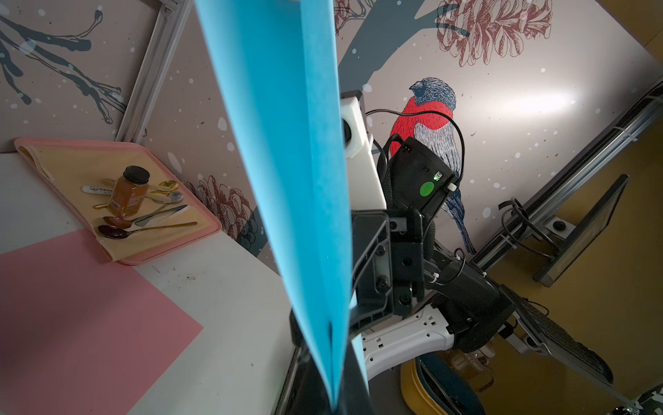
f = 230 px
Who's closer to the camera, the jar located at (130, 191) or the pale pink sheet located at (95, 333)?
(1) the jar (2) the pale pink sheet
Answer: (2)
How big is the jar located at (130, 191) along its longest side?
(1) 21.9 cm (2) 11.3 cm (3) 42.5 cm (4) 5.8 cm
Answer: (2)
